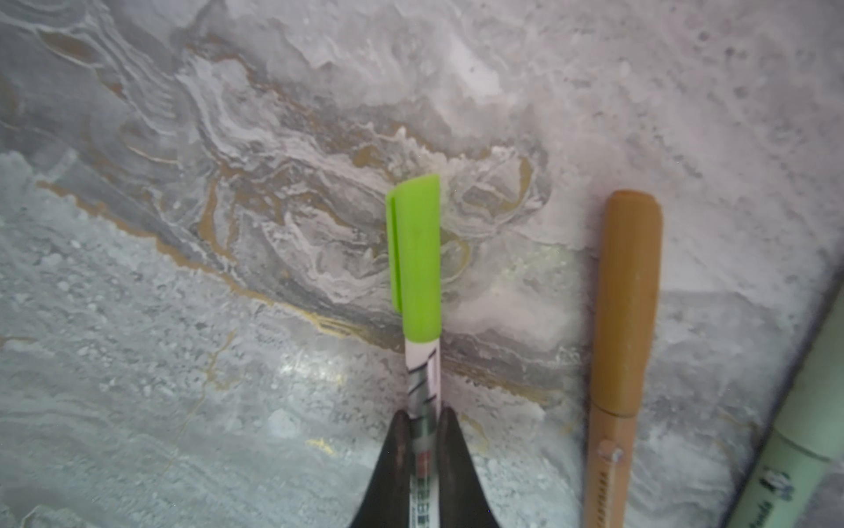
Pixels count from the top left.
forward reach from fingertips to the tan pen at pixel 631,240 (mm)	8
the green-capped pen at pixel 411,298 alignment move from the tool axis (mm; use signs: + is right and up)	(-3, 44)
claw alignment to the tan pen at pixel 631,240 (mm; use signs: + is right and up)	(53, 58)
